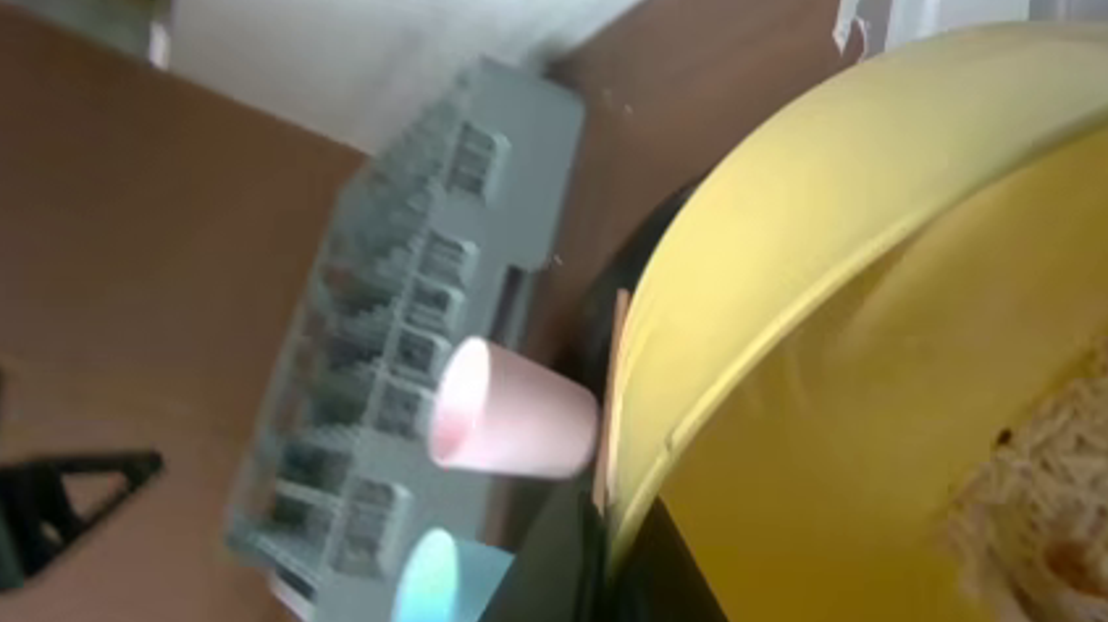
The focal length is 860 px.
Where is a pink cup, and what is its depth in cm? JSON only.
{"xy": [515, 415], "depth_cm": 48.7}
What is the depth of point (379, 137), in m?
1.20
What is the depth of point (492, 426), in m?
0.48
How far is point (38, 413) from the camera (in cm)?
100.1
